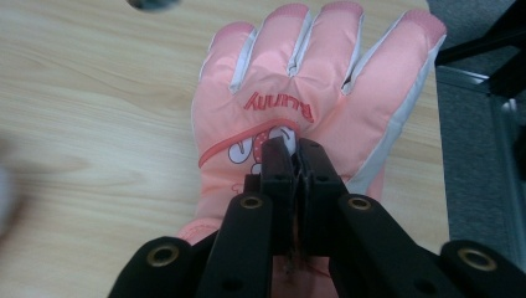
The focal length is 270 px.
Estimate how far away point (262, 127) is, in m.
0.131
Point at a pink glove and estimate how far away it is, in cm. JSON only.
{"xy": [289, 85], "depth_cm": 13.5}
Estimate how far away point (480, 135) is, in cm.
91.4
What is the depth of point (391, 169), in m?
0.179
